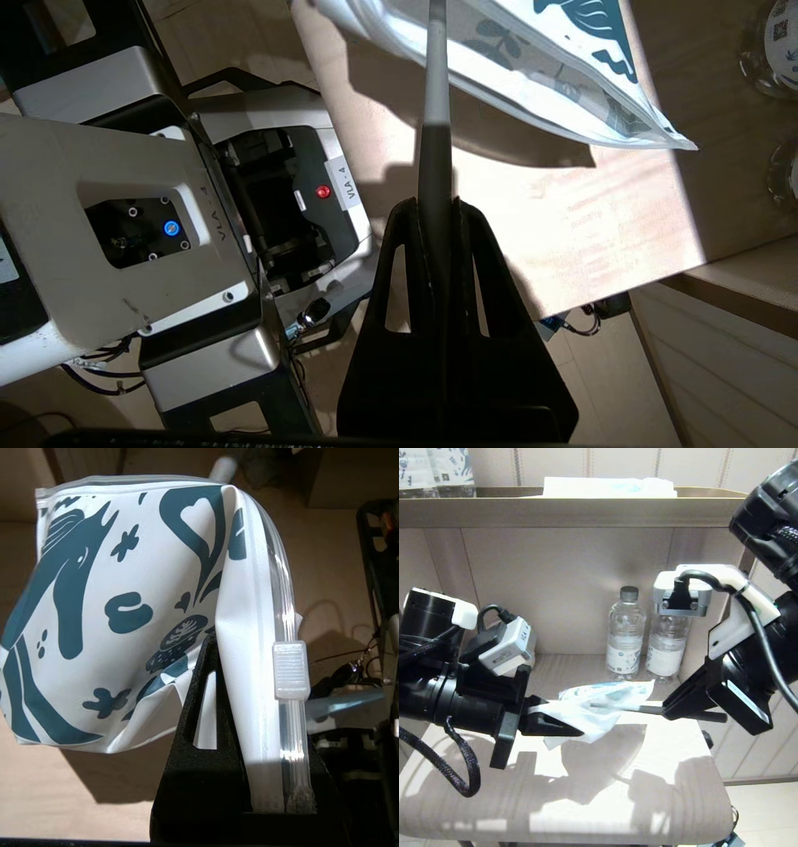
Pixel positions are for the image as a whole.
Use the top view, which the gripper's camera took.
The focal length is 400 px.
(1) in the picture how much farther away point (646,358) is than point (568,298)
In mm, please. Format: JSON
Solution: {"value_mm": 866}
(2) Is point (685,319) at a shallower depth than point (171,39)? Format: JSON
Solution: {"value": true}
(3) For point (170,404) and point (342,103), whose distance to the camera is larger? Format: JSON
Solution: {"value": "point (170,404)"}
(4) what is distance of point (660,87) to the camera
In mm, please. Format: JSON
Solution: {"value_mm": 269}
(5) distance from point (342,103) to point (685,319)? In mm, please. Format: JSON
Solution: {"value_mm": 887}
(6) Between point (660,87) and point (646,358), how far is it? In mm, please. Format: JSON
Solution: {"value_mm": 1141}
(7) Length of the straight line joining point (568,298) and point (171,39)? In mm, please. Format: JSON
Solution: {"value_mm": 1250}
